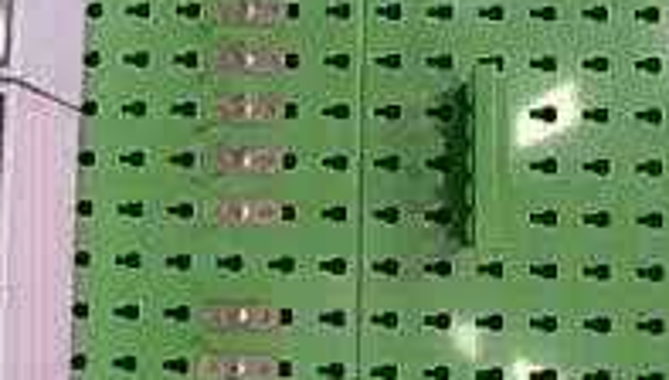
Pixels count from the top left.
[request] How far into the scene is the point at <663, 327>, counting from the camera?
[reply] around 70.6 cm
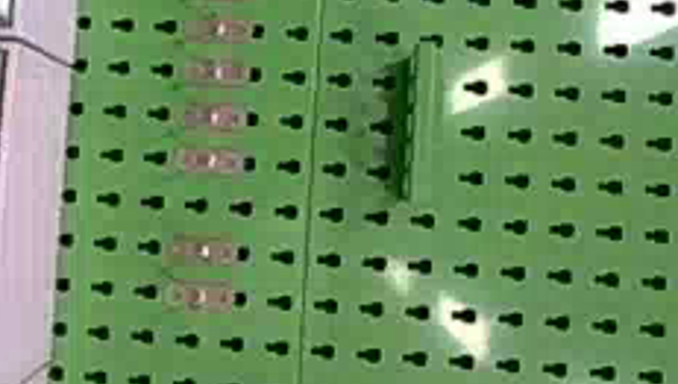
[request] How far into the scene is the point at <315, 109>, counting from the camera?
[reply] around 70.1 cm
